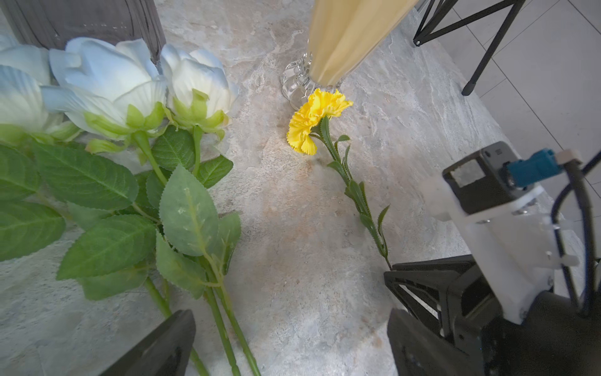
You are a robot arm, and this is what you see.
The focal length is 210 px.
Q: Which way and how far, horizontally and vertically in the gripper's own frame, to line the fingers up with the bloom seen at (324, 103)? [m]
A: right: 0.033 m, then up: 0.069 m
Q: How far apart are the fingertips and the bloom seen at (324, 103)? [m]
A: ~0.187 m
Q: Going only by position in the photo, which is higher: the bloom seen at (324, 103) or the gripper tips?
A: the bloom seen at (324, 103)
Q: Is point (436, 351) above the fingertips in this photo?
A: no
